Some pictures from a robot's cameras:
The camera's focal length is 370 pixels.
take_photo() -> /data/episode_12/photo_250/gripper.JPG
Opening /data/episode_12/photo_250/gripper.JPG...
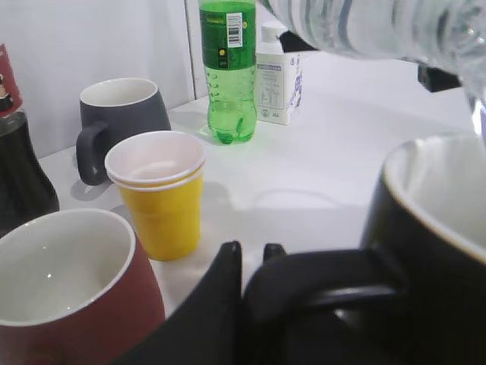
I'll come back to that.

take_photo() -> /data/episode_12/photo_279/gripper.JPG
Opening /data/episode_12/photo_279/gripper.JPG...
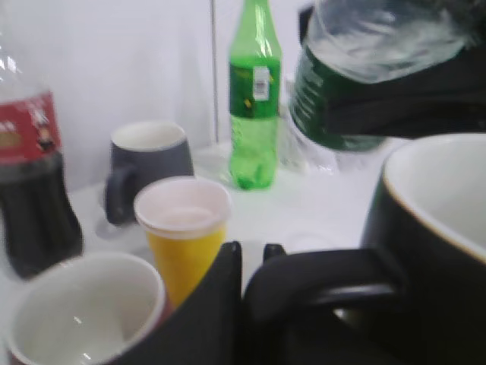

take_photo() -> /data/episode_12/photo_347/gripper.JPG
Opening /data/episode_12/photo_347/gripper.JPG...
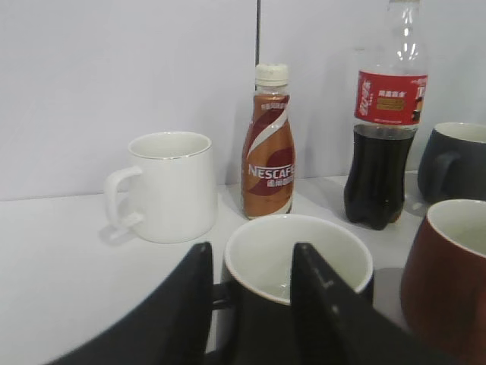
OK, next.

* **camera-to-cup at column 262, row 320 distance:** 0.174 m.
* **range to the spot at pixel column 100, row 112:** 0.425 m.
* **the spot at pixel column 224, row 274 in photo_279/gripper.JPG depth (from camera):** 0.094 m.
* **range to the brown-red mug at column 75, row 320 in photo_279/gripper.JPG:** 0.222 m.
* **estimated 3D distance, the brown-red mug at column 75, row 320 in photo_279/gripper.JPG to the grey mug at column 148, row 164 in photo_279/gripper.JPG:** 0.172 m.
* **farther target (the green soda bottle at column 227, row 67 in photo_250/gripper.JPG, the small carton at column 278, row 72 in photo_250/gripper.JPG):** The small carton.
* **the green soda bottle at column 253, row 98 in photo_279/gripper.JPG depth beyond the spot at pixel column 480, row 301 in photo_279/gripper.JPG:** 0.346 m.
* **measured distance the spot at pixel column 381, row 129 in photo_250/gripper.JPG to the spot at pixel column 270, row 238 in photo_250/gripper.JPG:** 0.253 m.
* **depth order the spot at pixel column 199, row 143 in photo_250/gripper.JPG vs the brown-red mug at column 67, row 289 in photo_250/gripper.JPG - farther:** The spot at pixel column 199, row 143 in photo_250/gripper.JPG.
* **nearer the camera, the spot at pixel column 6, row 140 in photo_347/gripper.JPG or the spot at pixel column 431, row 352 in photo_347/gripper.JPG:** The spot at pixel column 431, row 352 in photo_347/gripper.JPG.
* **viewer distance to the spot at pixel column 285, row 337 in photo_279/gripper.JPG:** 0.070 m.
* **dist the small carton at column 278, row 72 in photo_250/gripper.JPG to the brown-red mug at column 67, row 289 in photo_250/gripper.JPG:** 0.340 m.
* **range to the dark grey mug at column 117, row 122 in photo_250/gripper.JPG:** 0.349 m.
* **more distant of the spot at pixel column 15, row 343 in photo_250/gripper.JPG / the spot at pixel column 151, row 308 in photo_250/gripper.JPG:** The spot at pixel column 151, row 308 in photo_250/gripper.JPG.
